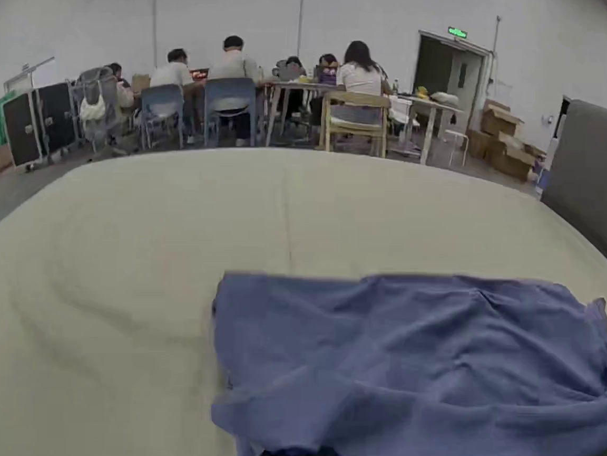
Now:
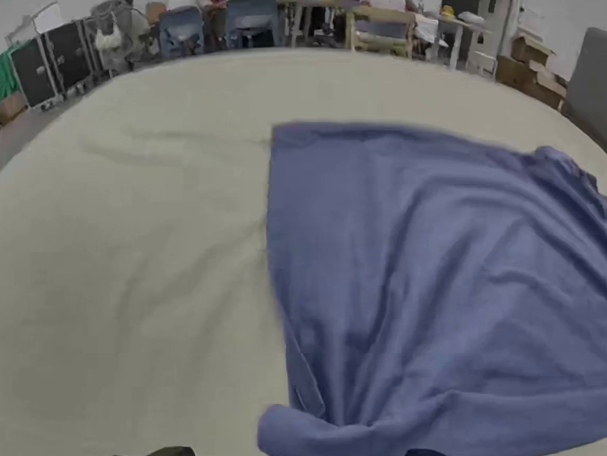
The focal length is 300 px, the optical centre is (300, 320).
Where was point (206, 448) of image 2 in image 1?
out of view
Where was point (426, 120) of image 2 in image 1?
[402, 264]
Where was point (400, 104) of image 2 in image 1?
[370, 236]
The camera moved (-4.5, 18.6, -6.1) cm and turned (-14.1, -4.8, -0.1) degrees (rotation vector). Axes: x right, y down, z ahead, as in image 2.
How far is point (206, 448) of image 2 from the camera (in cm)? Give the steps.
In image 1: out of view, so can't triangulate
Depth ≈ 18.1 cm
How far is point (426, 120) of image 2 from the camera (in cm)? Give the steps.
In image 1: (402, 264)
Lens distortion: too large to triangulate
Depth ≈ 44.7 cm
